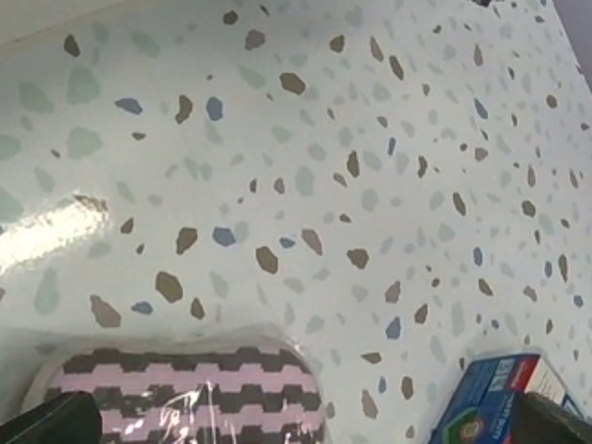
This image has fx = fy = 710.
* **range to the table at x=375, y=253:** 0.51 m
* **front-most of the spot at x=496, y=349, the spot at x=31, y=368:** the spot at x=31, y=368
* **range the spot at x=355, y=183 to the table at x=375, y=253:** 0.05 m
